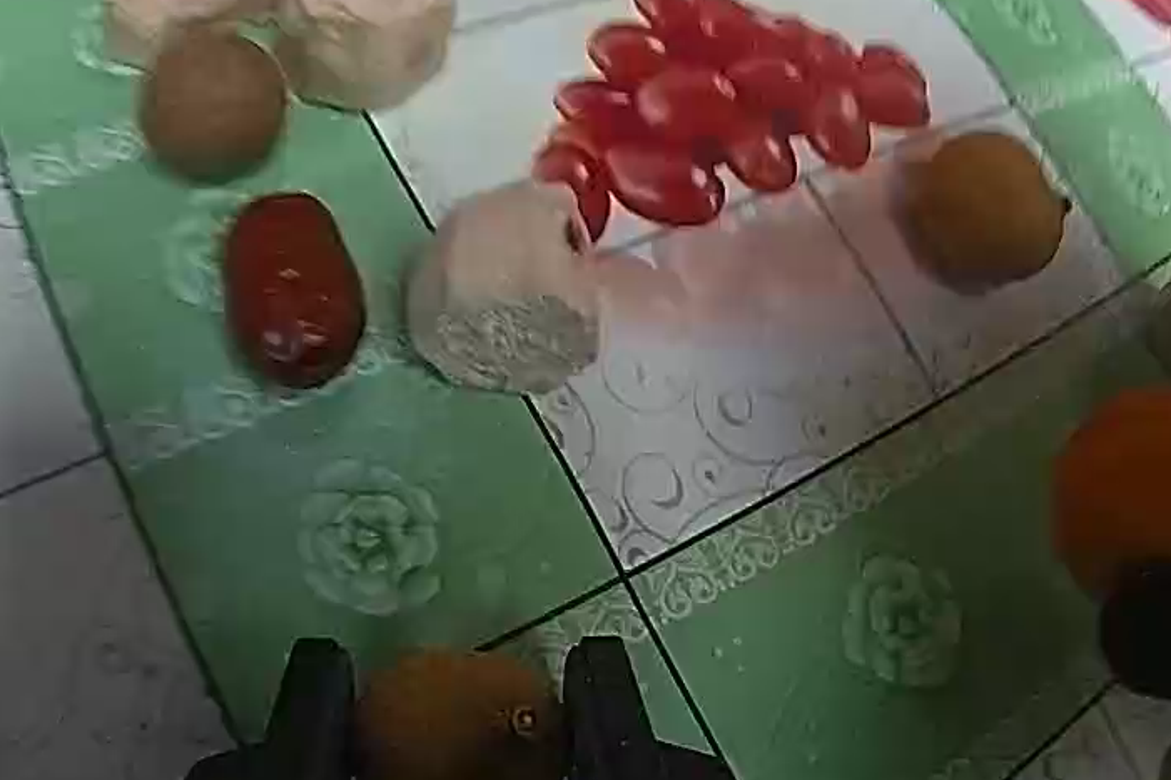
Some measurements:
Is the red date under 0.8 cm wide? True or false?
false

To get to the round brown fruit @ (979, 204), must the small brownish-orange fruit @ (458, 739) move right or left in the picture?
right

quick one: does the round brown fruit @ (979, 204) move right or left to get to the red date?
left

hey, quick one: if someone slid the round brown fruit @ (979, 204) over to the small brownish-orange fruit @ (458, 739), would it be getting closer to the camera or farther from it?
closer

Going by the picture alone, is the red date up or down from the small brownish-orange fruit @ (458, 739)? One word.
up

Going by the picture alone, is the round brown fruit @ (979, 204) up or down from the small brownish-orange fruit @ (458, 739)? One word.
up

